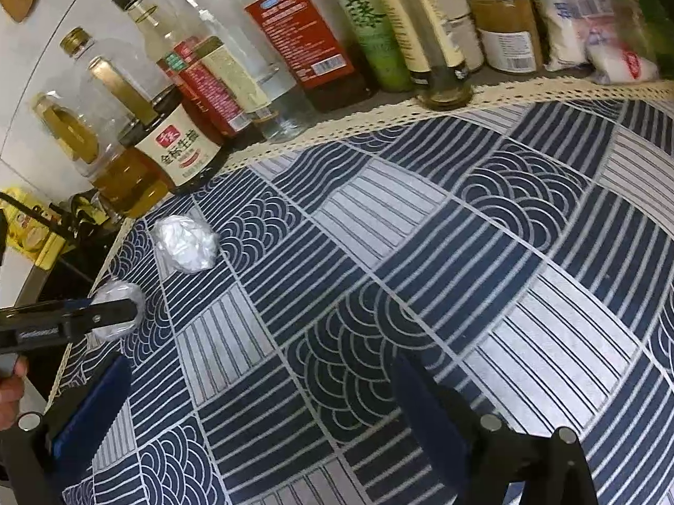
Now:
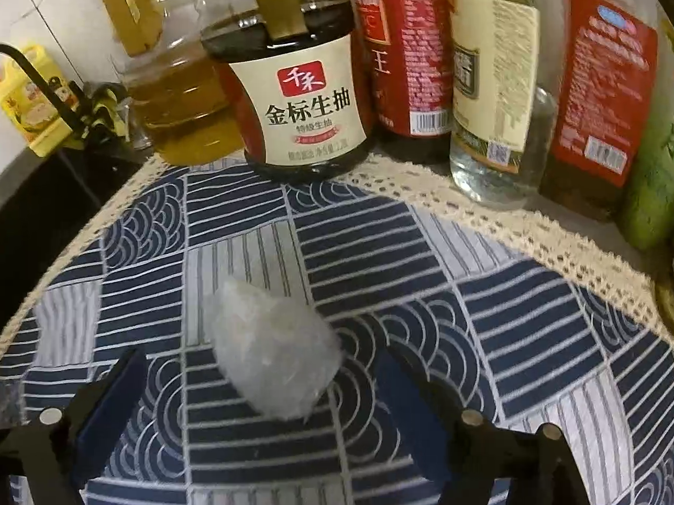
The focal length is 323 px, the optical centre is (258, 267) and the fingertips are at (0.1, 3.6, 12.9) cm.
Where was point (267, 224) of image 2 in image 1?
[187, 214]
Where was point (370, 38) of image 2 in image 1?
[191, 99]
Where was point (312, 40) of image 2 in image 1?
[162, 117]
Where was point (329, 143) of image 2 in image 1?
[198, 159]
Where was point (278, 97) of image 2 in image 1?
[162, 150]
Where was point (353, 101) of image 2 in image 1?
[199, 133]
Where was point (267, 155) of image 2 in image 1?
[174, 182]
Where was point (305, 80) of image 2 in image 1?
[169, 136]
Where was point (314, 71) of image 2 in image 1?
[171, 130]
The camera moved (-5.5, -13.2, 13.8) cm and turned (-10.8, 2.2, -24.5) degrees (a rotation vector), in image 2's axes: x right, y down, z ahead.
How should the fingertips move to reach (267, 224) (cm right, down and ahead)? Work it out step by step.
Same point in image 1: (187, 214)
Lens distortion: small
Without the rotation = (187, 214) rotated by (10.8, -2.2, 24.5) degrees = (213, 120)
Parallax in y = 120 − 224 = -104 px
Pixels from centre = 120 − 267 = -147 px
Depth = (focal length × move down − pixels from centre × move ahead) / parallax = (323 × (-13.2) − (-147) × 13.8) / (-104) = (-4263.6 − (-2028.6)) / (-104) = -2235 / (-104) = 21.5 cm
Right of the camera = (x − centre x) × depth / focal length = (267 − 258) × 21.5 / 323 = 0.6 cm
Down from the camera = (y − centre y) × depth / focal length = (224 − 267) × 21.5 / 323 = -2.9 cm
From the fingertips = (right, down, depth) − fingertips = (0.6, -2.9, 21.5) − (0.1, 3.6, 12.9) = (0.5, -6.5, 8.6) cm
If I closed now, would that point be between the fingertips? no
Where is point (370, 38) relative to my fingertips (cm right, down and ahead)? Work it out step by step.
Same point in image 1: (191, 99)
Lens distortion: too large to triangulate
Depth by eye ≈ 14.2 cm
Right of the camera ≈ 6.4 cm
Down from the camera ≈ -13.1 cm
From the fingertips = (right, down, depth) − fingertips = (6.4, -13.1, 14.2) − (0.1, 3.6, 12.9) = (6.3, -16.7, 1.3) cm
If I closed now, would that point be between the fingertips? no
